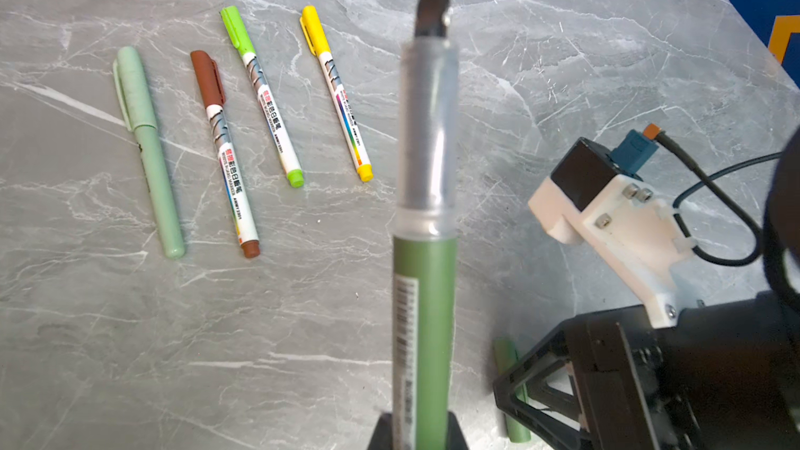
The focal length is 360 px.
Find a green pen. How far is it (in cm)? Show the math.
Location: (128, 68)
Opposite edges: (122, 48), (175, 258)
Apparent span = √((175 - 122)² + (258 - 48)²) = 217 px
Physical span ≈ 13.6 cm
Depth = focal length · physical span / apparent span = 360 · 13.6 / 217 = 22.6 cm
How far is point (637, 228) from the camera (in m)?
0.168
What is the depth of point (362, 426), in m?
0.203
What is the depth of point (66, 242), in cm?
19.7
